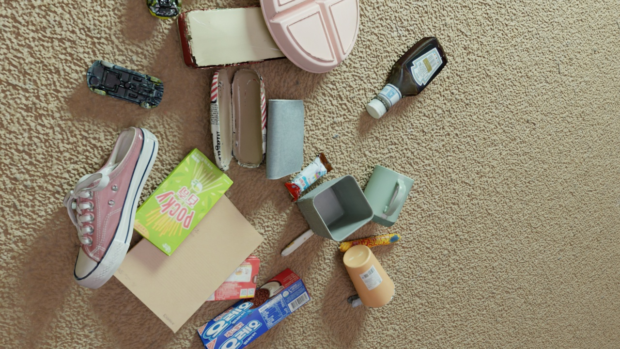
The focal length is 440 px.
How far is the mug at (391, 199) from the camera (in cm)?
87.2
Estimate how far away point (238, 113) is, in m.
0.672
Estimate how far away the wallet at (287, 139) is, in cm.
76.3
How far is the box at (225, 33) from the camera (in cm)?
68.3
